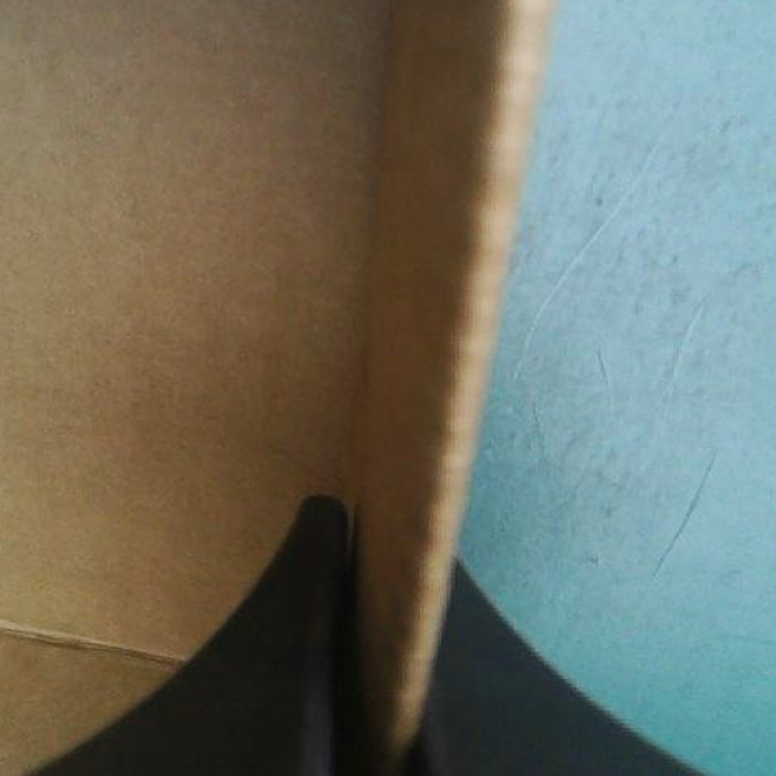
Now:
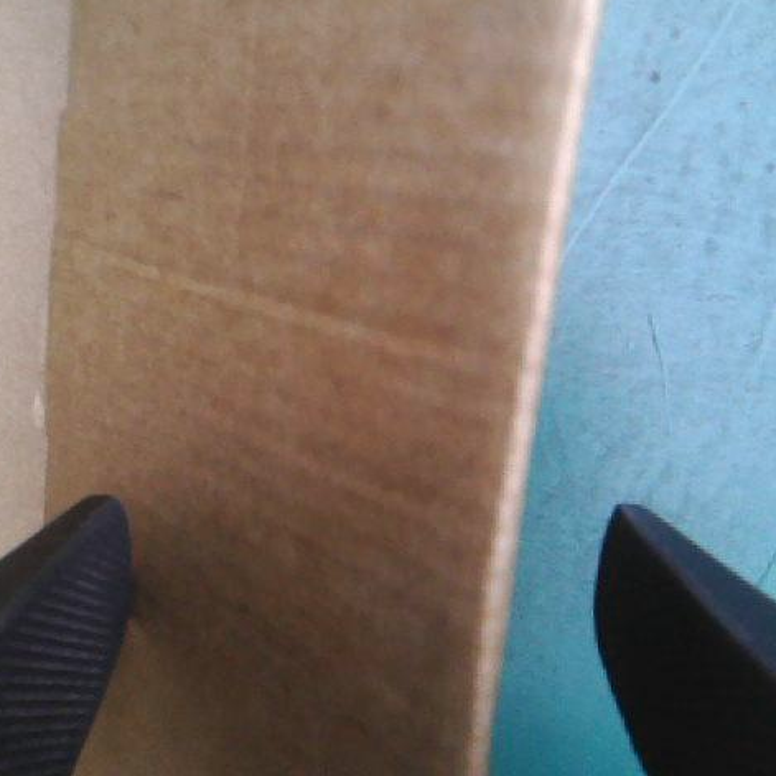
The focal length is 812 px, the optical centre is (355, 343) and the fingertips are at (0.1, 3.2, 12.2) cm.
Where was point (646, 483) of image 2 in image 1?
[598, 462]
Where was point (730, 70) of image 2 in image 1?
[647, 199]
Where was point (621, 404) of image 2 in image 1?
[581, 408]
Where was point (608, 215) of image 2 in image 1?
[570, 285]
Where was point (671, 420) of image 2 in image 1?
[614, 421]
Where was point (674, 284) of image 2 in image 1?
[615, 331]
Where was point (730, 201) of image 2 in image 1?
[650, 279]
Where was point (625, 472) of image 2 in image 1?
[583, 454]
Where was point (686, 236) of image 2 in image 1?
[621, 300]
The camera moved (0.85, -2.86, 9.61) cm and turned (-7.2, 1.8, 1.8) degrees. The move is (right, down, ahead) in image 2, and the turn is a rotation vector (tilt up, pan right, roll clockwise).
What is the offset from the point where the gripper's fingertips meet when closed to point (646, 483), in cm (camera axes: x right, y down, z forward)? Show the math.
Match in image 1: (598, 462)
Lens distortion: small
Corrected for the turn = (598, 462) rotated by (7.2, -1.8, -1.8) degrees = (570, 351)
Shift in y = 351 − 483 = -132 px
Pixels from centre = 351 − 343 = 8 px
Depth = (focal length × move down − pixels from centre × move ahead) / shift = (812 × (-2.86) − 8 × 9.61) / (-132) = (-2322.32 − 76.88) / (-132) = -2399.2 / (-132) = 18.2 cm
Right of the camera = (x − centre x) × depth / focal length = (646 − 355) × 18.2 / 812 = 6.5 cm
Down from the camera = (y − centre y) × depth / focal length = (483 − 343) × 18.2 / 812 = 3.1 cm
From the fingertips = (right, down, depth) − fingertips = (6.5, 3.1, 18.2) − (0.1, 3.2, 12.2) = (6.4, -0.1, 6.0) cm
Between the fingers? no
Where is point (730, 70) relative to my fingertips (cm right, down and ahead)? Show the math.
Match in image 1: (647, 199)
Lens distortion: small
Corrected for the turn = (647, 199) rotated by (7.2, -1.8, -1.8) degrees = (621, 84)
Shift in x = 621 − 730 = -109 px
Pixels from centre = 621 − 355 = 266 px
Depth = (focal length × move right − pixels from centre × move ahead) / shift = (812 × 0.85 − 266 × 9.61) / (-109) = (690.2 − 2556.26) / (-109) = -1866.06 / (-109) = 17.1 cm
Right of the camera = (x − centre x) × depth / focal length = (730 − 355) × 17.1 / 812 = 7.9 cm
Down from the camera = (y − centre y) × depth / focal length = (70 − 343) × 17.1 / 812 = -5.7 cm
From the fingertips = (right, down, depth) − fingertips = (7.9, -5.7, 17.1) − (0.1, 3.2, 12.2) = (7.8, -8.9, 4.9) cm
Between the fingers? no
